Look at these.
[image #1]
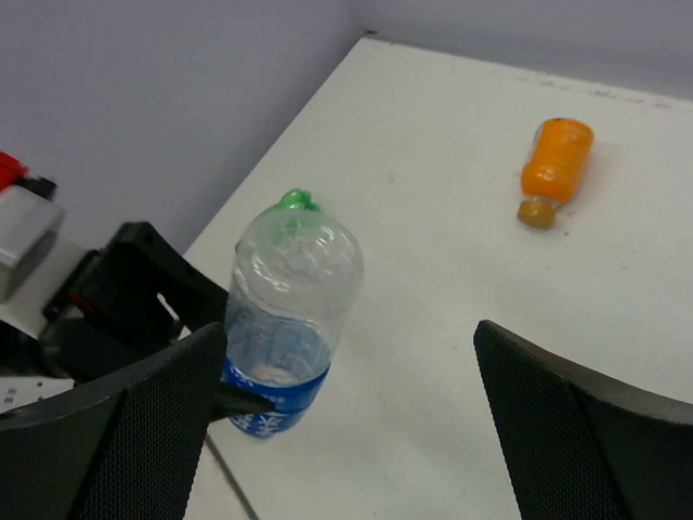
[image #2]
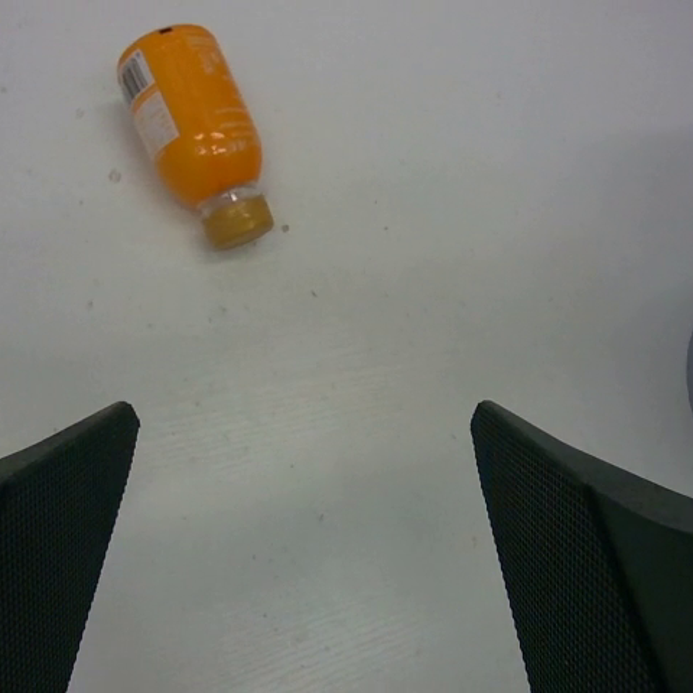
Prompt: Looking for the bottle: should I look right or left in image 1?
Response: right

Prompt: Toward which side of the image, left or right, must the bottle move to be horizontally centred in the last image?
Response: right

